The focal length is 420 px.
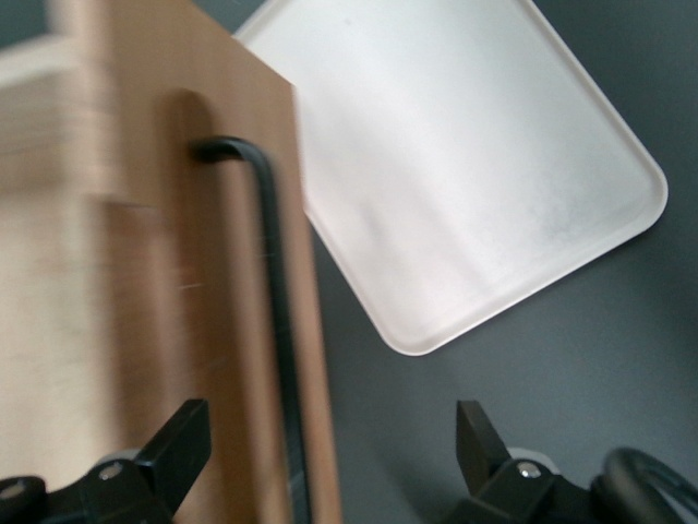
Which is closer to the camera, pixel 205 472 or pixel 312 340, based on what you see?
pixel 205 472

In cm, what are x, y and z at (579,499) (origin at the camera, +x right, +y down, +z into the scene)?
(5.0, 5.3, 9.3)

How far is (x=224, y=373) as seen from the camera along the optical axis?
178mm

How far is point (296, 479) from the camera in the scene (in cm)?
18.9

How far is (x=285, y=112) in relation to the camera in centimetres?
24.0

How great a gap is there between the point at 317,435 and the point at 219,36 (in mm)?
201

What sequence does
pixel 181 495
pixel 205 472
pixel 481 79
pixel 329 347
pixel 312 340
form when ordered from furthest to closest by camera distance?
pixel 329 347 → pixel 481 79 → pixel 312 340 → pixel 205 472 → pixel 181 495

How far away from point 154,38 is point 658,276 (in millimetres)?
389

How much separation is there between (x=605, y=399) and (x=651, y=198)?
17.4 cm

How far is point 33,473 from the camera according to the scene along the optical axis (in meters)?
0.245

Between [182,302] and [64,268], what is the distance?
131 mm

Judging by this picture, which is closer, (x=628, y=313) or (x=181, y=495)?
(x=181, y=495)

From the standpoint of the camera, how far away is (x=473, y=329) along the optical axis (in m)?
0.394

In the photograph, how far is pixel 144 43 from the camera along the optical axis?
157 mm

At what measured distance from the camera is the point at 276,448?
18.6cm

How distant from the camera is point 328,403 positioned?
1.464 ft

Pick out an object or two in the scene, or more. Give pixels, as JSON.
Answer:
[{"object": "thin black wire handle", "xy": [277, 329]}]

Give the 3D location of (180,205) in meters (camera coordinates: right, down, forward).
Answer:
(-0.069, -0.023, 0.168)
